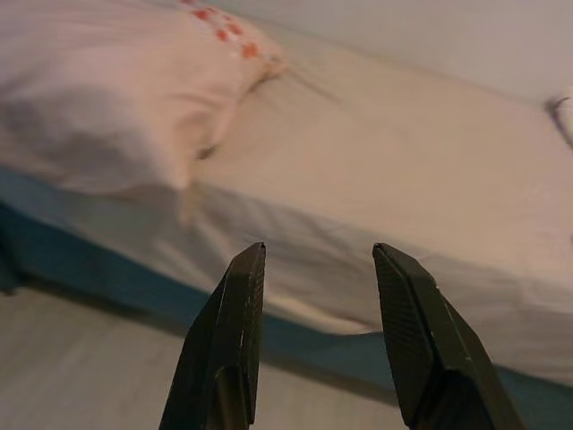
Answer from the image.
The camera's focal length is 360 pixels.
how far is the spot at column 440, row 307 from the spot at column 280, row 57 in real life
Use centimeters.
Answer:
Roughly 87.7cm
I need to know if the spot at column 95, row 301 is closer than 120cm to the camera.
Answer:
Yes
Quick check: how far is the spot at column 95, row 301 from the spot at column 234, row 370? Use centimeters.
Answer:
Roughly 95.0cm
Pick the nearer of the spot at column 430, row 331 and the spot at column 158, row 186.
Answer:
The spot at column 430, row 331
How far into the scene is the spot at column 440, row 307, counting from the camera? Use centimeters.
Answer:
Roughly 7.9cm
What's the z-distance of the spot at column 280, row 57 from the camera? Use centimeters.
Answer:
Roughly 86.7cm
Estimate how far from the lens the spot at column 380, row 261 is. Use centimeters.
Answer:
Roughly 10.6cm
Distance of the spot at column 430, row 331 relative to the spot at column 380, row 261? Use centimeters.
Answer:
Roughly 3.4cm
